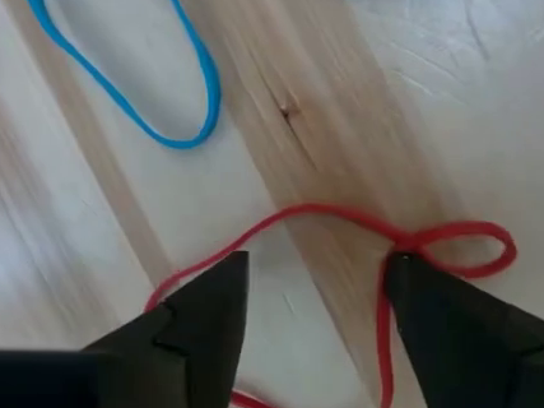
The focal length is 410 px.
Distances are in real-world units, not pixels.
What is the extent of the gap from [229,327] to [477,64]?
0.071 metres

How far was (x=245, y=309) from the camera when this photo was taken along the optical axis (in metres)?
0.094

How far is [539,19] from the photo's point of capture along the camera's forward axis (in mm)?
75

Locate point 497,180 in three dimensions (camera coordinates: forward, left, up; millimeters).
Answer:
(82, -46, 5)

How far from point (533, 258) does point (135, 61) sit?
0.090m

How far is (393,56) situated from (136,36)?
5.3cm

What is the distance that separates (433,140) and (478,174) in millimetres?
11

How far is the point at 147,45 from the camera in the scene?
0.086m

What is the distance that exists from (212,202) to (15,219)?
0.045 m

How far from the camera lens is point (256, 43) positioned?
0.272 feet

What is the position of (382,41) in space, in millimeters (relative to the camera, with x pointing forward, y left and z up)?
(80, -22, 32)

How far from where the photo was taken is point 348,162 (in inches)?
3.37

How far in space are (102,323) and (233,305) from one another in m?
0.033

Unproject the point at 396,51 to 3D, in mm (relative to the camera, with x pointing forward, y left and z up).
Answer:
(80, -25, 30)

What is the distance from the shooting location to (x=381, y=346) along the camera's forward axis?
9.3 cm

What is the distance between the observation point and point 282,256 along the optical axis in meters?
0.088

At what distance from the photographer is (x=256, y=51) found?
83 mm

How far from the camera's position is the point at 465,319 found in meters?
0.069
